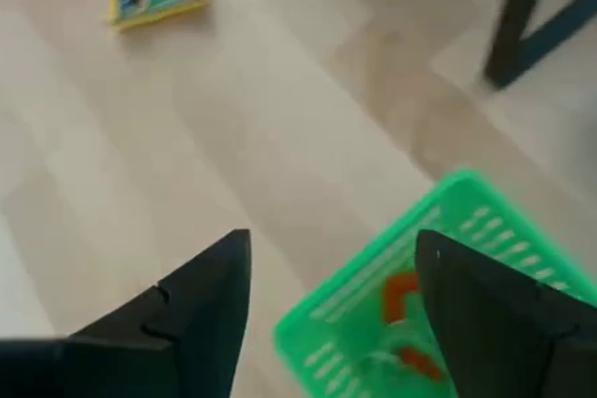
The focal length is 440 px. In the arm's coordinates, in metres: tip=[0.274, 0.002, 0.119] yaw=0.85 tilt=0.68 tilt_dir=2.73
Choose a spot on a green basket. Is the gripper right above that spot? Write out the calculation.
Green basket: at (334, 337)
Where the gripper would land: (371, 272)
Error right in the image ≈ -0.024 m
Error up in the image ≈ -0.030 m
Image right, in the arm's axes = (cos(yaw), sin(yaw)) = (cos(0.85), sin(0.85)) = (0.660, 0.751)
Image up, in the arm's axes = (-sin(yaw), cos(yaw)) = (-0.751, 0.660)
Move = error right * image right + error up * image up = -0.024 * (0.660, 0.751) + (-0.030) * (-0.751, 0.660) = (0.007, -0.038) m
Goal = tip + move = (0.274, 0.002) + (0.007, -0.038) = (0.281, -0.036) m
Length of the move = sqrt(0.007^2 + (-0.038)^2) = 0.039 m
Lined up (within 0.02 m)? 0.039 >= 0.02, so no
